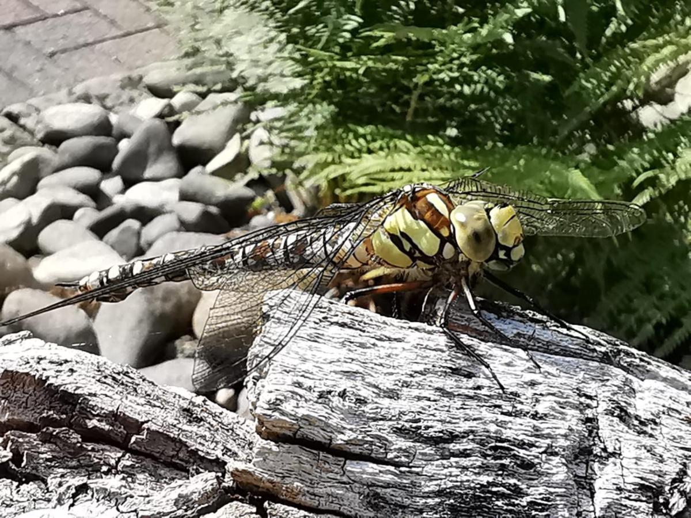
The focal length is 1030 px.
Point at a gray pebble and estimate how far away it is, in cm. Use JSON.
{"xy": [145, 322], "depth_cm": 45.0}
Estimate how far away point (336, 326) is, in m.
0.335
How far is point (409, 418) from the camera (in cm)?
31.5
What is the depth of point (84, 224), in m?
0.509
